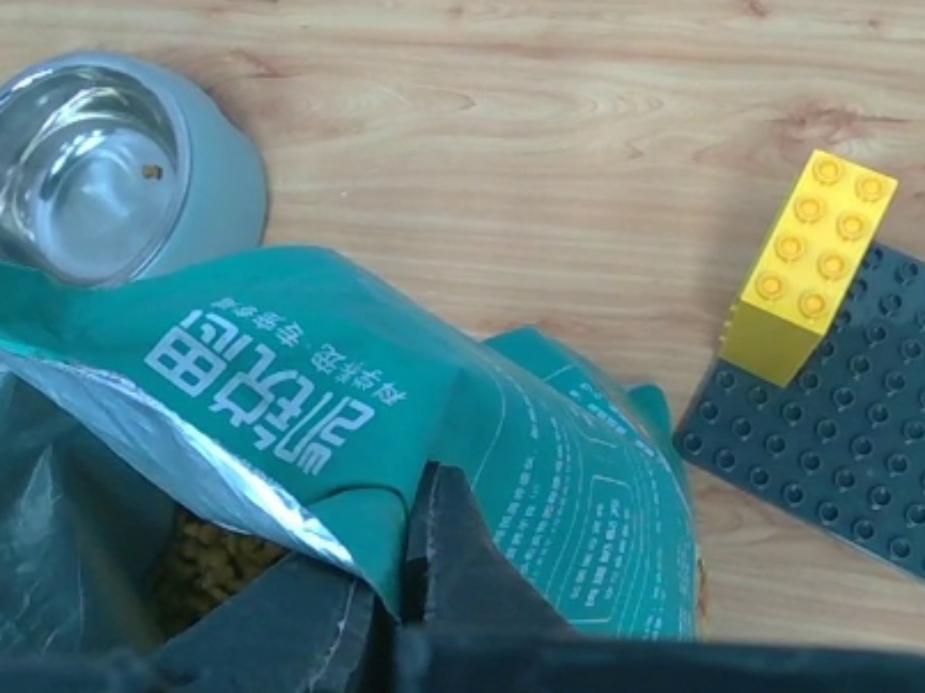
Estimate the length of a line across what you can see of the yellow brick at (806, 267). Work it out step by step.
Actual size ≈ 3.2 cm
Edge pixels: (765, 247), (847, 288)
Apparent size = √((847 − 765)² + (288 − 247)²) = 92 px
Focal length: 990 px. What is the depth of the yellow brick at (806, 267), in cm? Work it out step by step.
Distance from the camera = focal length × actual size / apparent size = 990 × 3.2 / 92 = 34.4 cm
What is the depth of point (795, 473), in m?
0.43
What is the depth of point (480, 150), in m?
0.50
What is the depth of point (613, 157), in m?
0.49
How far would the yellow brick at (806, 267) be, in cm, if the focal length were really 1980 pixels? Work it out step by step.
Distance from the camera = focal length × actual size / apparent size = 1980 × 3.2 / 92 = 68.9 cm
